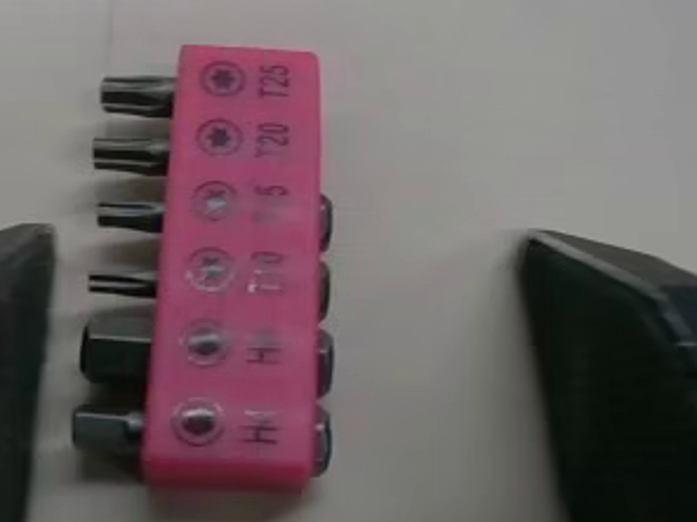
[request] The spot at (x=632, y=337) closer than 4 cm to the lens?
[reply] No.
[request] How far from the camera would you say the spot at (x=234, y=492) is?
[reply] Looks like 9.1 cm.
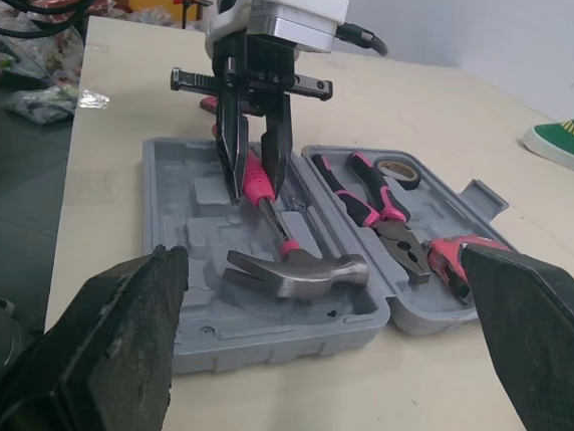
[request] The spot at (x=251, y=184) closer than 20 cm to the lens?
[reply] No.
[request] How far from the camera would you say the spot at (x=108, y=135) is?
[reply] Looks like 33.7 cm.
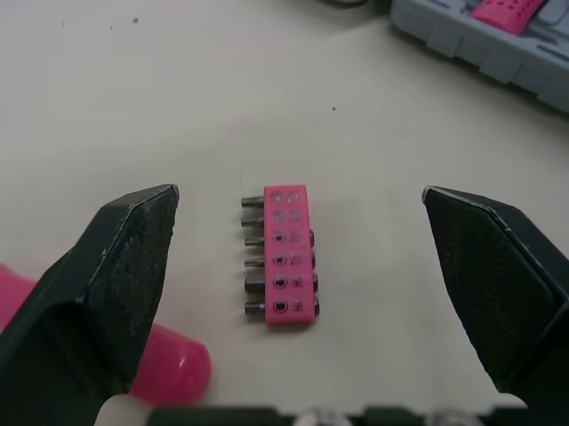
[request] The spot at (x=123, y=212) closer than 4 cm to the lens?
[reply] No.
[request] How far from the camera would you say the spot at (x=511, y=385) is?
[reply] Looks like 6.5 cm.
